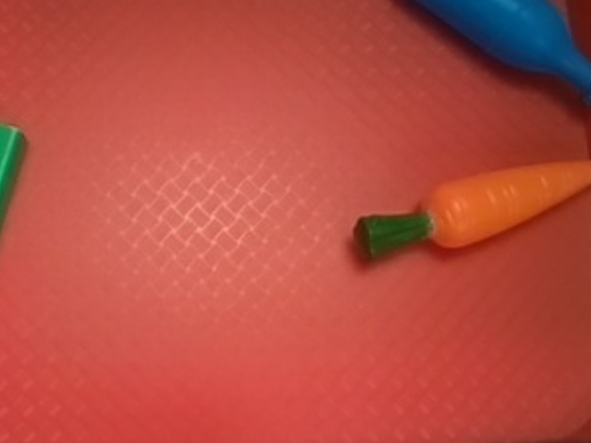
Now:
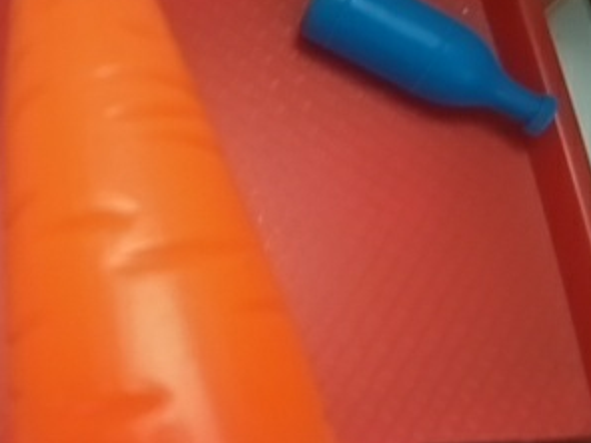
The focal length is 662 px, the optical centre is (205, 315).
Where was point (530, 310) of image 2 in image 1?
[564, 263]
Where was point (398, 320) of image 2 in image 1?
[442, 249]
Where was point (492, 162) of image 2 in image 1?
[550, 127]
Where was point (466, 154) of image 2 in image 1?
[528, 116]
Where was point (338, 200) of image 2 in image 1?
[406, 135]
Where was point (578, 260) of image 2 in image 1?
out of view
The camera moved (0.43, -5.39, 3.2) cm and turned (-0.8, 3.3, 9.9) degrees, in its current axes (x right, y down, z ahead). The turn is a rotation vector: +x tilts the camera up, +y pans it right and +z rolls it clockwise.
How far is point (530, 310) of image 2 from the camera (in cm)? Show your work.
Same point in image 1: (564, 263)
Lens distortion: too large to triangulate
Estimated depth ~ 28.0 cm
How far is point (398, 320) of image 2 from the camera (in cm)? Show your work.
Same point in image 1: (442, 249)
Lens distortion: small
Without the rotation = (442, 249) rotated by (0.8, -3.3, -9.9) degrees = (385, 205)
Parallax in y = 205 - 320 = -115 px
Pixels from centre = 205 - 315 = -110 px
Depth = (focal length * move down - pixels from centre * move ahead) / parallax = (662 * (-5.39) - (-110) * 3.2) / (-115) = (-3568.18 - (-352)) / (-115) = -3216.18 / (-115) = 28.0 cm
